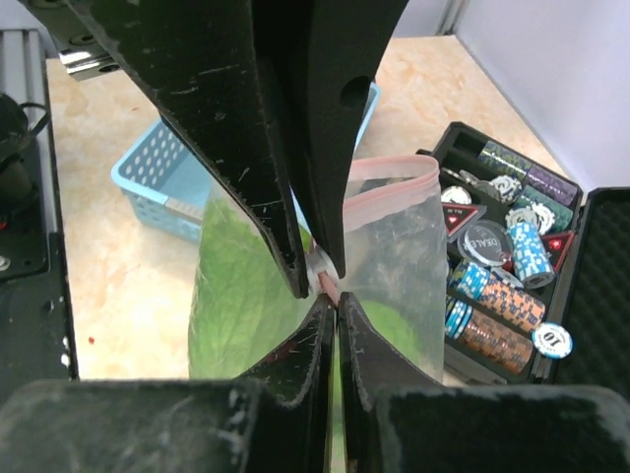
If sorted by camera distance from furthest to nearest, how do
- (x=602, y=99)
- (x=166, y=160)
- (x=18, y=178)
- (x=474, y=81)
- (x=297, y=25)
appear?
(x=474, y=81) → (x=602, y=99) → (x=166, y=160) → (x=18, y=178) → (x=297, y=25)

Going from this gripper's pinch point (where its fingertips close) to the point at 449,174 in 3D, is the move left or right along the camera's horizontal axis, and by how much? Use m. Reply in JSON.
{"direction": "right", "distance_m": 0.166}

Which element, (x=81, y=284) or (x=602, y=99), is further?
(x=602, y=99)

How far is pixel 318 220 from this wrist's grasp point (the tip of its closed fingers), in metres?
0.039

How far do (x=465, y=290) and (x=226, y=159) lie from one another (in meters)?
0.401

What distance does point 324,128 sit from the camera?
3.71 inches

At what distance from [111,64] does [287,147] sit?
2.24 inches

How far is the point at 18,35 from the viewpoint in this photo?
64.0cm

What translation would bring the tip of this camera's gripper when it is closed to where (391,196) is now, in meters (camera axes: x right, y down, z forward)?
(0.020, -0.037, 0.011)

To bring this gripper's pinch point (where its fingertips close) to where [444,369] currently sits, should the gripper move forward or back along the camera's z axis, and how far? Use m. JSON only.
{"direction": "forward", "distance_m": 0.289}

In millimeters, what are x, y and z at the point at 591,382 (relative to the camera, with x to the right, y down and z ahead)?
(273, 145, 395)

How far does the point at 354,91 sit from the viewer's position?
0.089m

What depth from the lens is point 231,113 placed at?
3.11 inches

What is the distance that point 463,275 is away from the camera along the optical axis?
442 millimetres

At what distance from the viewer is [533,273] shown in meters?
0.447

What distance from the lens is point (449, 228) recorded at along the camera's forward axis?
493 millimetres

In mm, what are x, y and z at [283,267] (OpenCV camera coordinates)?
(-9, 9, 130)

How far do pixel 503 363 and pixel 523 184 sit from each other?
0.831 ft

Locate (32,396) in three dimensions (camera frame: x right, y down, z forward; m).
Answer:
(-0.022, 0.013, 0.035)

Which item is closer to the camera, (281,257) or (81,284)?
(281,257)

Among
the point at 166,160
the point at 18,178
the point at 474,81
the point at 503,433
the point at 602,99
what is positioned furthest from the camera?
the point at 474,81

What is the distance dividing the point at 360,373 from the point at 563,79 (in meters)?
0.762

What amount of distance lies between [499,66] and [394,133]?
0.311 m

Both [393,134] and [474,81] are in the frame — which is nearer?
[393,134]

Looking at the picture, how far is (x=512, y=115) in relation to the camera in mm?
716

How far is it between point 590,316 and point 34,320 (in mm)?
571

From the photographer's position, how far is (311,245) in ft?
0.447
